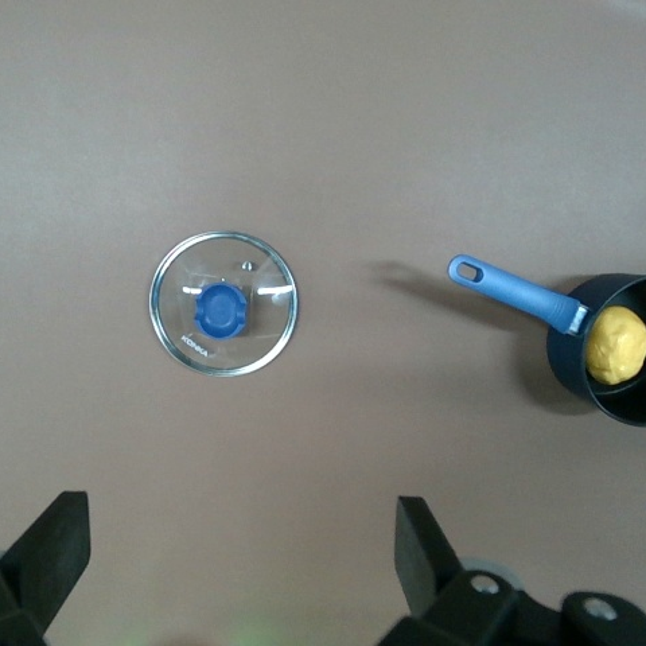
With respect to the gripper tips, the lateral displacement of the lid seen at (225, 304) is 4.5cm left.
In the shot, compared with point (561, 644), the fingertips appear higher.
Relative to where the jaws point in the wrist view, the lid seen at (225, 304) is 5.3cm up.
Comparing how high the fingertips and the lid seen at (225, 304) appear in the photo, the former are lower.
